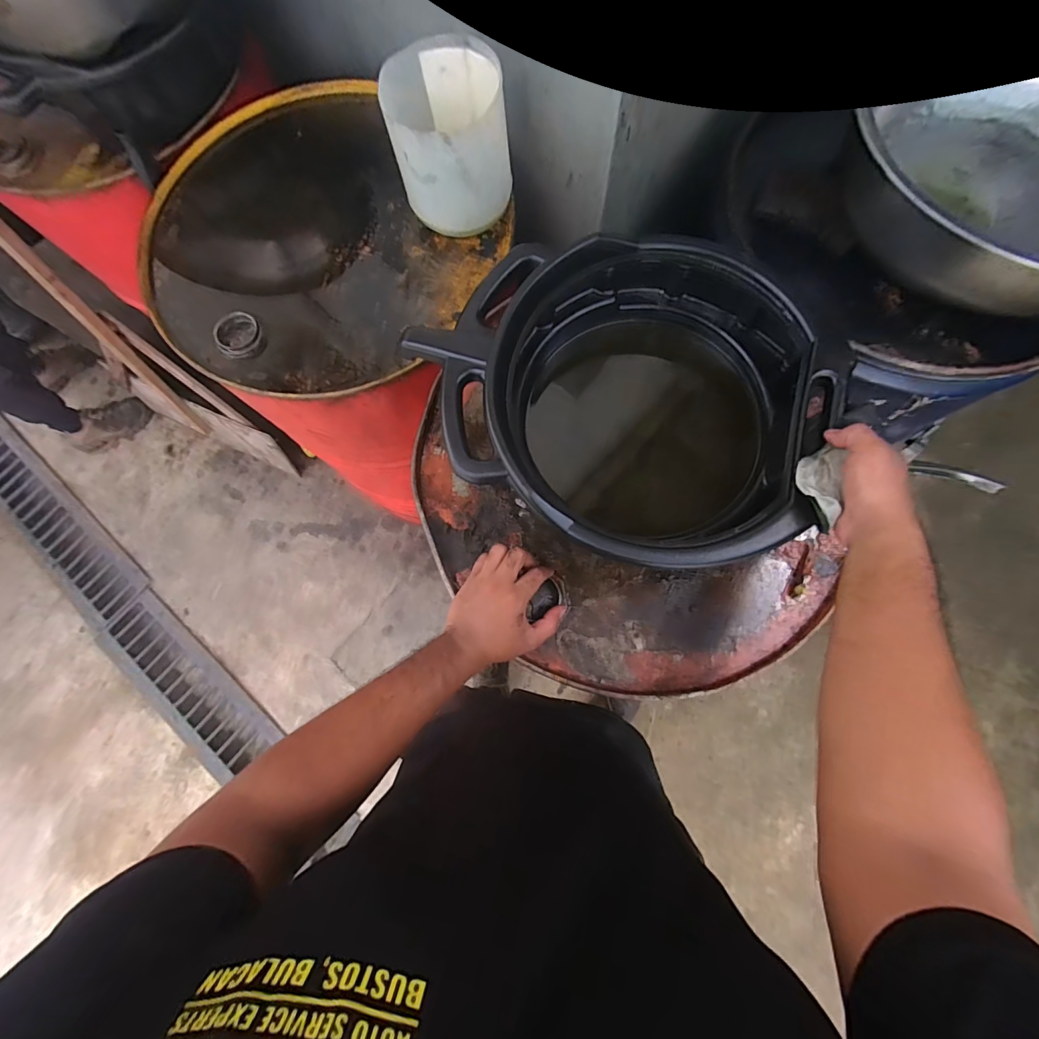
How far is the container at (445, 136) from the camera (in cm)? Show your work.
Edge pixels: (435, 35), (455, 237)
Real size ≈ 28.9 cm
Apparent size = √((455 - 435)² + (237 - 35)²) = 203 px
Focal length ≈ 450 px
Depth = focal length × real size / apparent size = 450 × 28.9 / 203 = 64.1 cm
